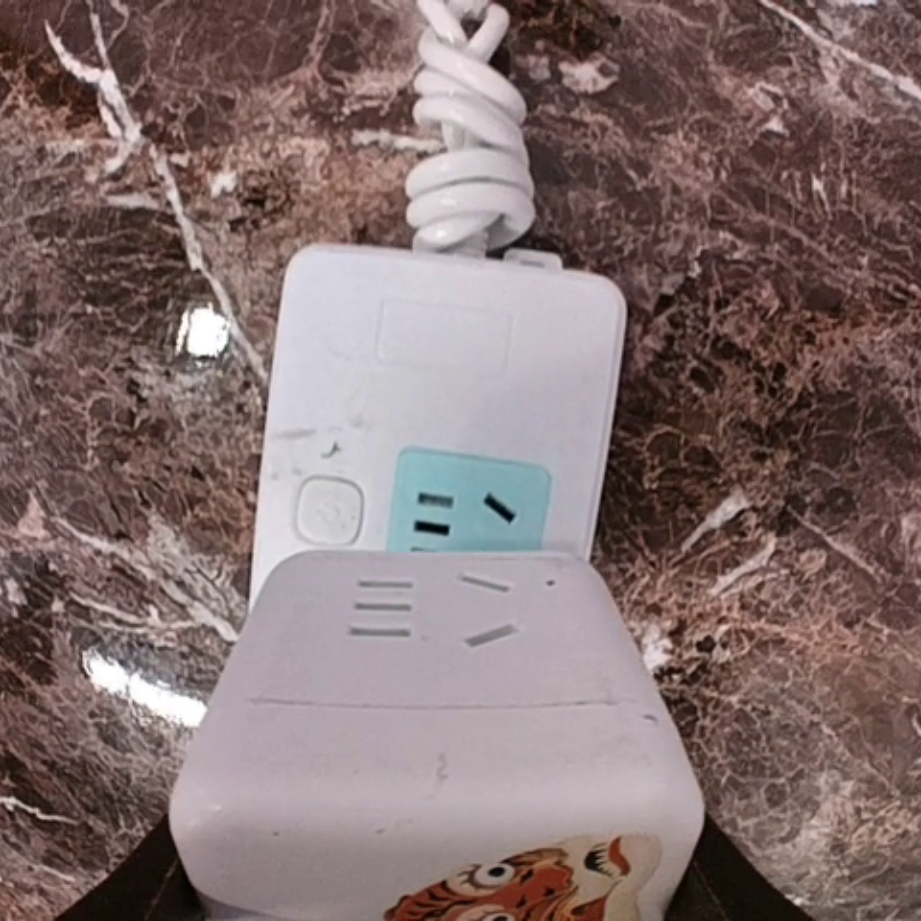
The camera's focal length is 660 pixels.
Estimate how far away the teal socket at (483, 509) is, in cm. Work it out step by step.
Actual size ≈ 3.4 cm
Edges: (391, 497), (545, 517)
Size in pixels = sqrt((545 - 391)^2 + (517 - 497)^2) = 155 px
Depth = focal length * actual size / size in pixels = 660 * 3.4 / 155 = 14.5 cm
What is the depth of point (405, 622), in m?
0.085
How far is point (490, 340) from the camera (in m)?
0.141
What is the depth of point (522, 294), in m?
0.139
